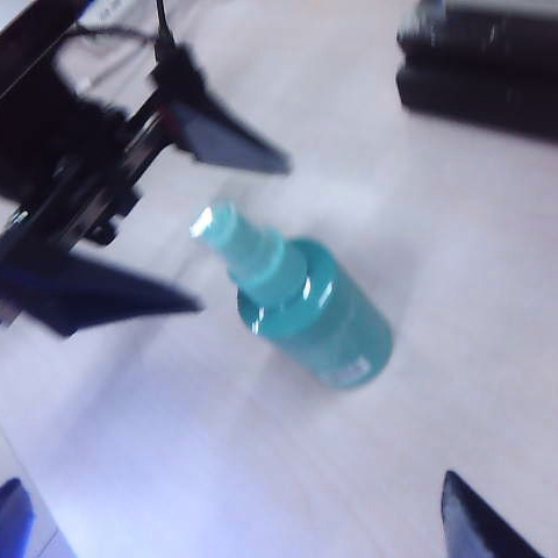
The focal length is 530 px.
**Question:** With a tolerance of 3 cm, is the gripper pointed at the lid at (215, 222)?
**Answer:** Yes.

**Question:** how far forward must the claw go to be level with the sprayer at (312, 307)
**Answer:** That'd be 0.108 m.

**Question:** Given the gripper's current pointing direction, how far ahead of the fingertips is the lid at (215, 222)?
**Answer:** Approximately 0.104 m.

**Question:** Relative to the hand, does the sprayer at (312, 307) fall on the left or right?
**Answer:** The answer is right.

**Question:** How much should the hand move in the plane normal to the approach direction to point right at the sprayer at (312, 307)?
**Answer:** Move 0.016 m to the right and 0.036 m down.

